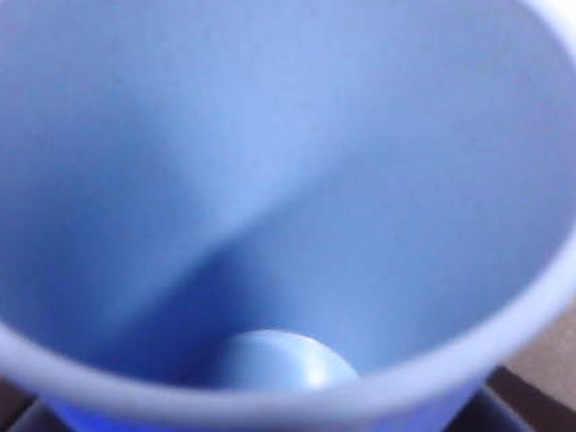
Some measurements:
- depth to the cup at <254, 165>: 121 mm
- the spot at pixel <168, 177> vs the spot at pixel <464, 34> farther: The spot at pixel <168, 177>
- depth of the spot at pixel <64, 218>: 98 mm
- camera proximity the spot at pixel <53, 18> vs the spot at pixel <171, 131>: The spot at pixel <53, 18>
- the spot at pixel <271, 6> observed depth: 101 mm
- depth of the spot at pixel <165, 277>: 130 mm
